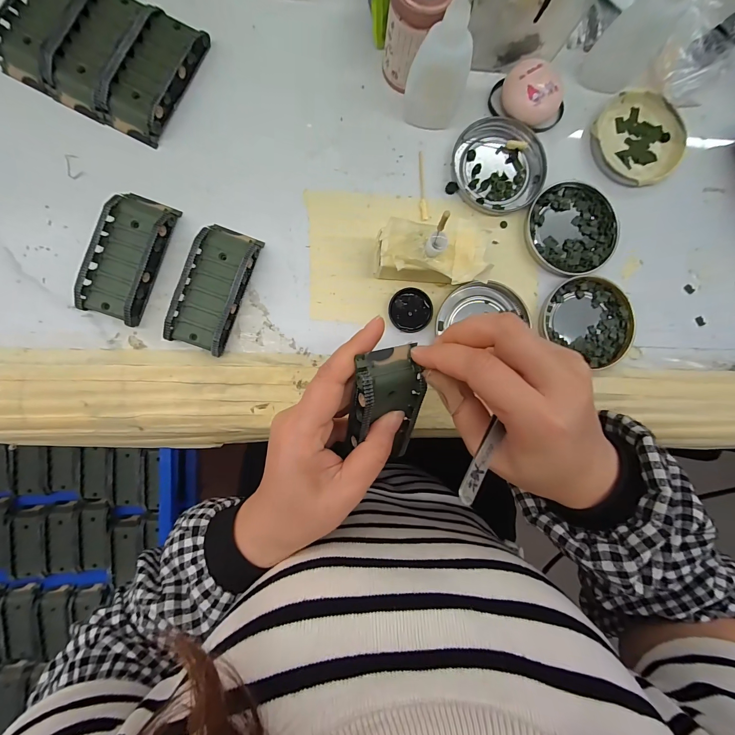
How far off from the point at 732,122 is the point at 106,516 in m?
0.84

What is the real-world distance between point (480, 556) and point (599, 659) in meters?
0.07

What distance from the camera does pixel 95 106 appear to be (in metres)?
0.26

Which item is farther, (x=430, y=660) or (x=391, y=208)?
(x=391, y=208)

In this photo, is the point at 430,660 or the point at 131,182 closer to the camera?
the point at 430,660

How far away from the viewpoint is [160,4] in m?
0.26

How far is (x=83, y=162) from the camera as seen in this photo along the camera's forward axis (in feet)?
0.86

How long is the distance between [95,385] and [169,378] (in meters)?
0.06

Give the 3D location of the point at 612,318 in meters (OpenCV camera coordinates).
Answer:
(0.212, -0.043, 0.285)

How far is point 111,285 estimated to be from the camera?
253 millimetres

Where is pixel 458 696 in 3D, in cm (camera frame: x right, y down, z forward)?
(4.1, 14.9, 14.9)

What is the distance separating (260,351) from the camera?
26.7cm

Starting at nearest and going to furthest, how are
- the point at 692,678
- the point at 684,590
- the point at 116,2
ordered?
the point at 692,678
the point at 684,590
the point at 116,2

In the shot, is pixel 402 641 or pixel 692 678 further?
pixel 692 678

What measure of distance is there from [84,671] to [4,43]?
451mm

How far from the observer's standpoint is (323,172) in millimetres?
278

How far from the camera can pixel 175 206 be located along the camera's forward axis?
26.6 centimetres

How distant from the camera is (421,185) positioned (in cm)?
27.9

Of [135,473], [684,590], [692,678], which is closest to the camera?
[692,678]

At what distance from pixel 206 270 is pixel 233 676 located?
24.6cm

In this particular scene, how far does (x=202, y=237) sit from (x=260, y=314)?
71 millimetres

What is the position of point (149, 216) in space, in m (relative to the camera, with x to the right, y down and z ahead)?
(-0.167, -0.116, 0.253)

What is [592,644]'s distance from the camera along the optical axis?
168 millimetres
